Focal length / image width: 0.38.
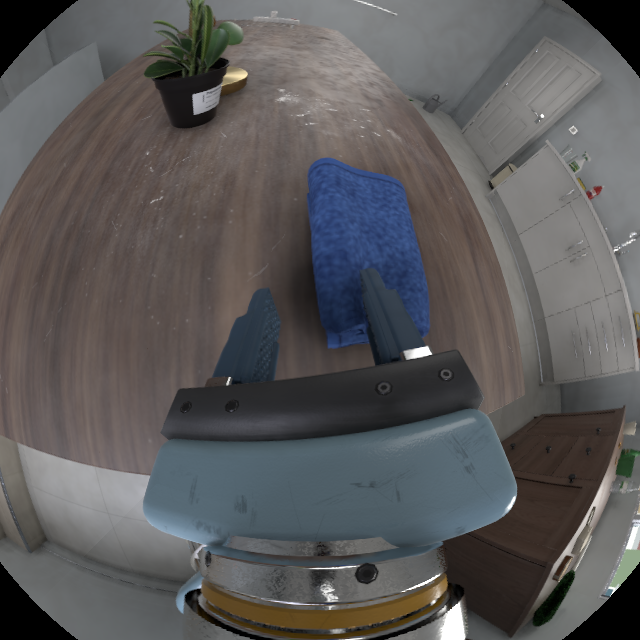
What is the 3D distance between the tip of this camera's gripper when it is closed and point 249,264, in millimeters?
73

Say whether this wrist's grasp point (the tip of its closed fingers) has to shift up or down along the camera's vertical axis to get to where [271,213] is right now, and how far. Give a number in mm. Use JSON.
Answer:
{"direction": "up", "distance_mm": 84}

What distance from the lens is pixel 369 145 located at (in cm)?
27.6

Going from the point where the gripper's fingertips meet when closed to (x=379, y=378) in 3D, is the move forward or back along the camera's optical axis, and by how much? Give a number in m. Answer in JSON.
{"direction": "back", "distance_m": 0.090}

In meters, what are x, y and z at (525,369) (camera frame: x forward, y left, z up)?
(1.315, -1.528, -0.368)

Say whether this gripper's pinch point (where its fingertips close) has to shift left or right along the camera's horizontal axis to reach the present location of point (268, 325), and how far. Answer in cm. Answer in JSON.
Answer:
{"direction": "left", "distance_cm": 2.8}

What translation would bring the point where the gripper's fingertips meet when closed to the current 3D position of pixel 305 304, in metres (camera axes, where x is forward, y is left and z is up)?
(0.039, 0.010, -0.002)

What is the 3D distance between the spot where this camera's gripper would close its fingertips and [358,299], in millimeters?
27

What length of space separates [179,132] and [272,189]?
17.2 cm

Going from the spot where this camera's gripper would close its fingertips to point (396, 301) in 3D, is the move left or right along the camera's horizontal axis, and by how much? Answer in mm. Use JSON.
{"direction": "right", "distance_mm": 36}

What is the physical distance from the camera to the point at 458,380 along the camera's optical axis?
0.056 meters

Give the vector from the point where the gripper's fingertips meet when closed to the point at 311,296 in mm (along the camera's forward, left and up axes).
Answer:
(42, 5, 4)

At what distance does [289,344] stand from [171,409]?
11.8cm

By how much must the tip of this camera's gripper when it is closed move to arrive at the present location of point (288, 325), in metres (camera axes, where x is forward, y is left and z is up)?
(0.031, 0.023, -0.019)

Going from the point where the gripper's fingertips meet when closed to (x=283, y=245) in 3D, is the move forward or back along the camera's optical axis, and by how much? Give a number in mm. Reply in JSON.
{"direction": "forward", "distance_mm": 47}

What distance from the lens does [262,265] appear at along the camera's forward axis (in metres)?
0.190

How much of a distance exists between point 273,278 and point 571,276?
2.080 metres

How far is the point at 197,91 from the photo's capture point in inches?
6.28

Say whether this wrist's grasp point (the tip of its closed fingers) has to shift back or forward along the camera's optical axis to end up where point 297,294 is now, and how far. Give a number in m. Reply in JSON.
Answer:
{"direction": "forward", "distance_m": 0.039}

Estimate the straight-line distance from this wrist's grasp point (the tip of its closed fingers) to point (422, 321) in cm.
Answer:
7.7
